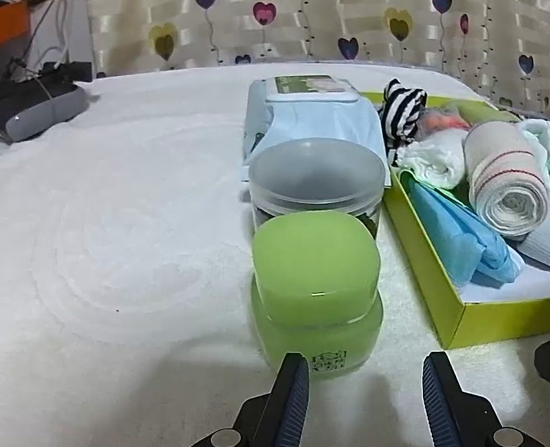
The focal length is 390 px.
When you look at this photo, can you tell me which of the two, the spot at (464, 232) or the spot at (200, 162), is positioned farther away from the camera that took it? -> the spot at (200, 162)
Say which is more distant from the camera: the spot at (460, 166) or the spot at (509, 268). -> the spot at (460, 166)
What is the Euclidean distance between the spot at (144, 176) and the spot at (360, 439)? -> 10.4 inches
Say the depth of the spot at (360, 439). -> 5.4 inches
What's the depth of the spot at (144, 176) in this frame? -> 12.5 inches
